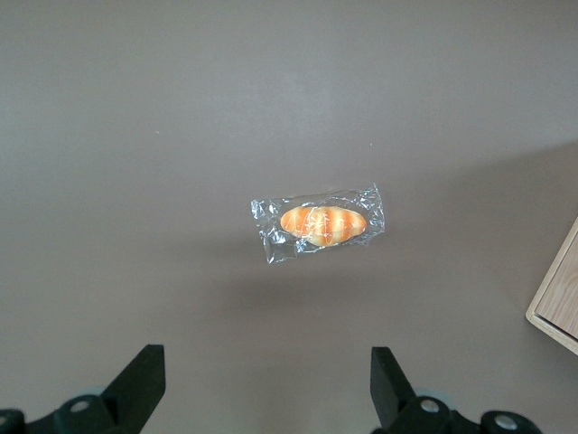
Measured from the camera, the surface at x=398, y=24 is 493 mm away.
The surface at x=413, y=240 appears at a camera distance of 547 mm.
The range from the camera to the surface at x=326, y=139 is 513 mm.
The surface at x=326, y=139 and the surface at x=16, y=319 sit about 568 mm from each other.
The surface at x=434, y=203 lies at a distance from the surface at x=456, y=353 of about 257 mm.
